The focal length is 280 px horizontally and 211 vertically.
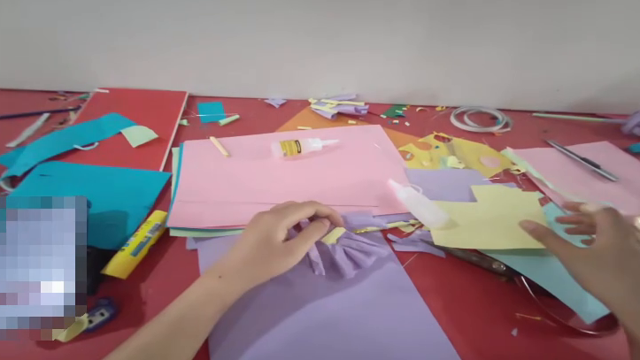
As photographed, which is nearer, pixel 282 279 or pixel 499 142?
pixel 282 279

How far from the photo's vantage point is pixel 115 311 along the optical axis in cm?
24.0

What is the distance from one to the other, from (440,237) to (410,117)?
318 millimetres

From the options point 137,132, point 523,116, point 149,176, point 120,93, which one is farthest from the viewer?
point 523,116

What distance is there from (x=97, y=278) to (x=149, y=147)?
9.68 inches

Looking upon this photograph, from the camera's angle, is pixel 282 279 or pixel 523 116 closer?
pixel 282 279

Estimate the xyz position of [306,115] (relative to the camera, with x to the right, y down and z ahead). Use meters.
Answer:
(-0.024, -0.147, 0.501)

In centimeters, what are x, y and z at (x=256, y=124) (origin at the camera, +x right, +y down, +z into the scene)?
(-10.7, -12.1, 47.5)

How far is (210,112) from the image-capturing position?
49.8 centimetres

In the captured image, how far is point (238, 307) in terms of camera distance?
25.4 cm

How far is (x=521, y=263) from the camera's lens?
0.304 meters

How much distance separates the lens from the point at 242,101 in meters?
0.532

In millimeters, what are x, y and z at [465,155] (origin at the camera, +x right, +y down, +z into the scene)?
(227, -48, 454)

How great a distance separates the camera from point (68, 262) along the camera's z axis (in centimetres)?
26.6

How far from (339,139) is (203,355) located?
391mm

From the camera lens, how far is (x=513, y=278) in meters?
0.288

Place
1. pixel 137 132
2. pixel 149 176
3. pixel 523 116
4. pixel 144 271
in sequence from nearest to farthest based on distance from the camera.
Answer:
pixel 144 271, pixel 149 176, pixel 137 132, pixel 523 116

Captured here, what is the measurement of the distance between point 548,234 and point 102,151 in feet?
1.849

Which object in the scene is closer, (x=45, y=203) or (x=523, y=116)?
(x=45, y=203)

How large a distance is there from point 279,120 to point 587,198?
482 millimetres

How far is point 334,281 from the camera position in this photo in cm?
26.9

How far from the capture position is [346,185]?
378 millimetres

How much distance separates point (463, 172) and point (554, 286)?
0.703ft
